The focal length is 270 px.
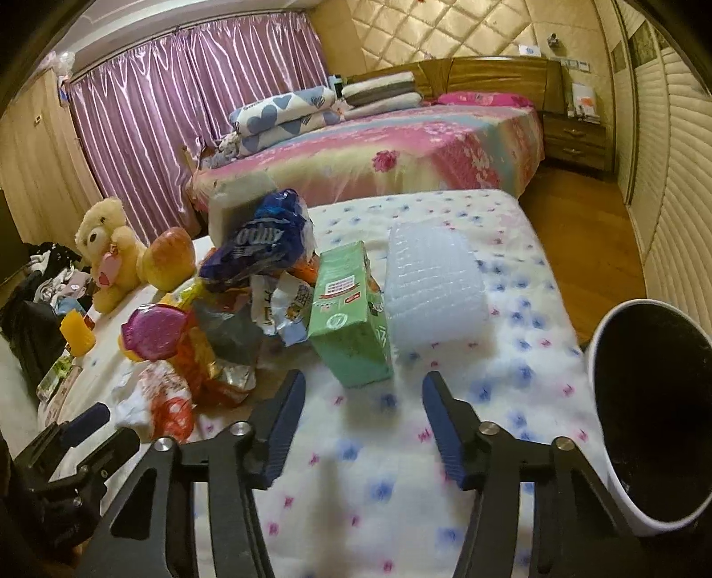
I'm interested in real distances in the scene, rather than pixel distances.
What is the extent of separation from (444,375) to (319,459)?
0.274ft

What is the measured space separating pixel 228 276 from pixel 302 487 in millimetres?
150

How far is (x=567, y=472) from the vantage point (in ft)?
0.164

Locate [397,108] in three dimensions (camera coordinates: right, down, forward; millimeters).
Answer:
(238, -1318, 1484)

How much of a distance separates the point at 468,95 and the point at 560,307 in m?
2.078

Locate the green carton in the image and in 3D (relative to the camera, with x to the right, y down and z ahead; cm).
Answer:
(349,320), at (-0.6, 0.7, 13.1)

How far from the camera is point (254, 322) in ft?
0.549

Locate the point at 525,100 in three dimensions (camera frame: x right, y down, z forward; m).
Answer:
(1.199, -1.506, 1.312)

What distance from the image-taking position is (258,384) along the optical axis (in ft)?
0.576

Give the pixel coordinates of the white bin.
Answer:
(649, 413)

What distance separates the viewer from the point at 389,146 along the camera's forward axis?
1.904ft

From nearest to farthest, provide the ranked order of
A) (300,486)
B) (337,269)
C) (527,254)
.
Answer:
(300,486), (337,269), (527,254)

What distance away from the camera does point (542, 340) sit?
0.145 metres

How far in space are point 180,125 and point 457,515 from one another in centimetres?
276.7

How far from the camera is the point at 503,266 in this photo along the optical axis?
197 millimetres

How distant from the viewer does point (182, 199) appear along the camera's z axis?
1.902 metres

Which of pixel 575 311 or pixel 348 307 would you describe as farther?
pixel 575 311

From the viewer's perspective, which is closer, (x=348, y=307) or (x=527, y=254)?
(x=348, y=307)

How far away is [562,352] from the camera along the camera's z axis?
0.437ft
